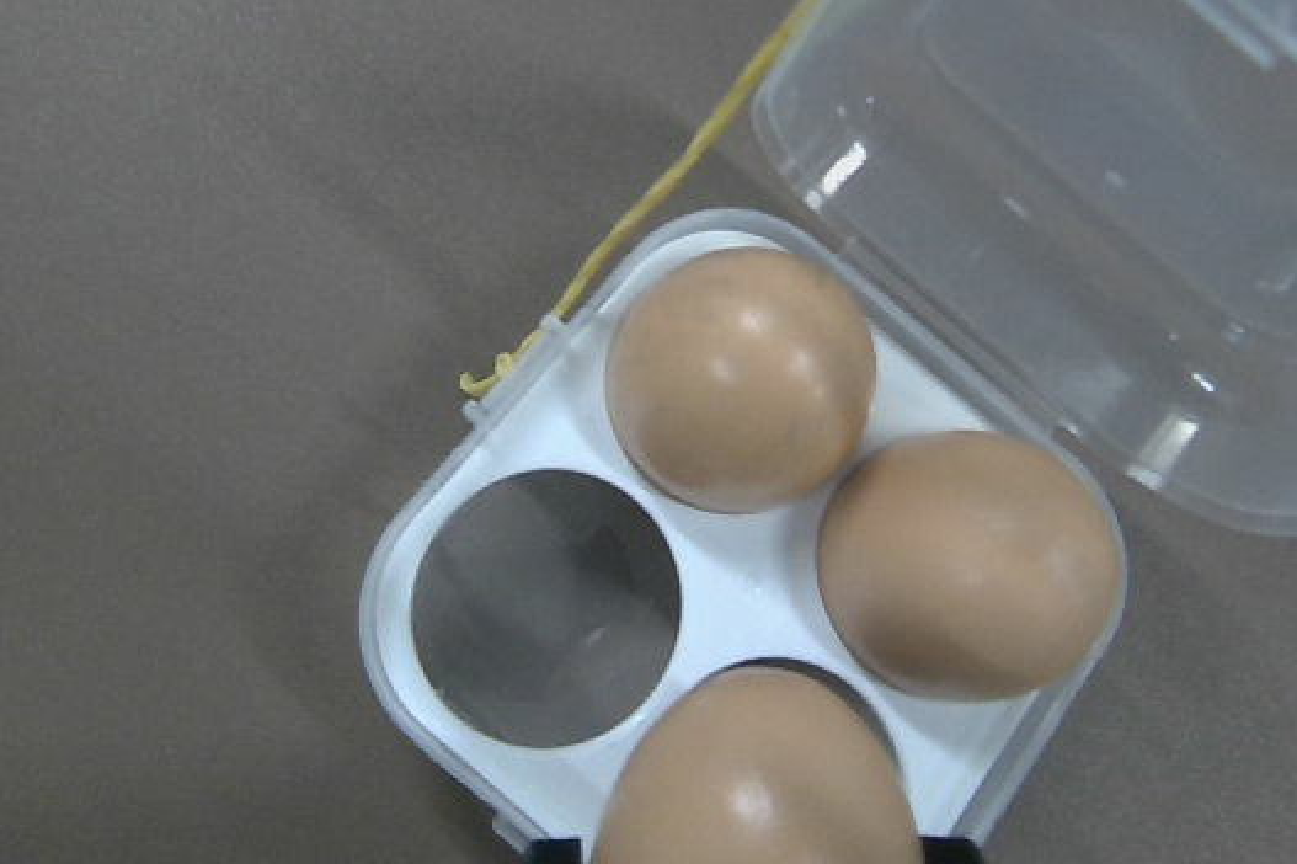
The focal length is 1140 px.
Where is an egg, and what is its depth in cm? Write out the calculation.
Position in the image: (968, 555)
Edge pixels: (818, 554), (1120, 576)
Size in pixels = √((1120 - 818)² + (576 - 554)²) = 303 px
True size ≈ 4.6 cm
Distance = focal length · true size / size in pixels = 1140 · 4.6 / 303 = 17.3 cm
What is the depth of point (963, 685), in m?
0.171
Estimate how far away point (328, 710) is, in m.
0.199
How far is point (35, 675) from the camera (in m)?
0.193
